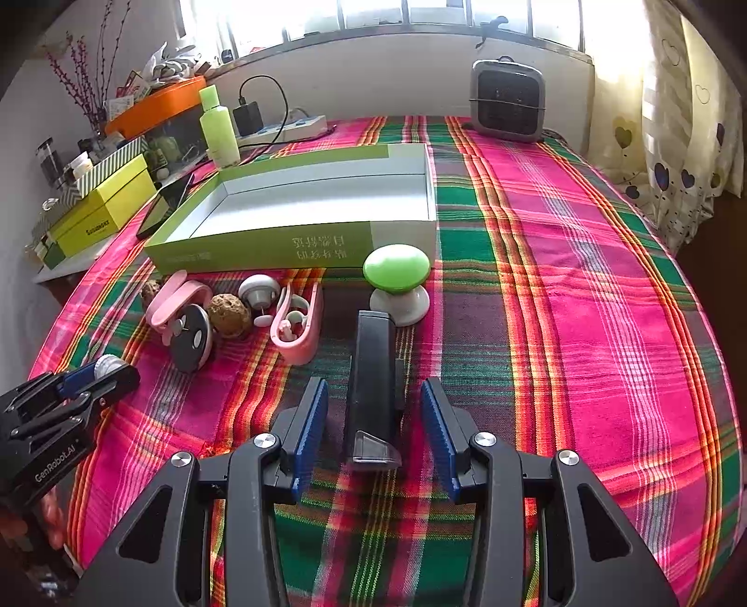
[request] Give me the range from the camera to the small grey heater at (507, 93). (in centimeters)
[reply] Roughly 29 cm.
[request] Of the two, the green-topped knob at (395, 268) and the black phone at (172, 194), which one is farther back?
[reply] The black phone.
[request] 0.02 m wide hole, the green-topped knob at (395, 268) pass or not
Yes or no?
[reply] No.
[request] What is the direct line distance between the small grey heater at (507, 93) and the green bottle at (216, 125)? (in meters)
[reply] Roughly 0.45 m.
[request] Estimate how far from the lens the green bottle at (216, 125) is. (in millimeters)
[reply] Roughly 336 mm.
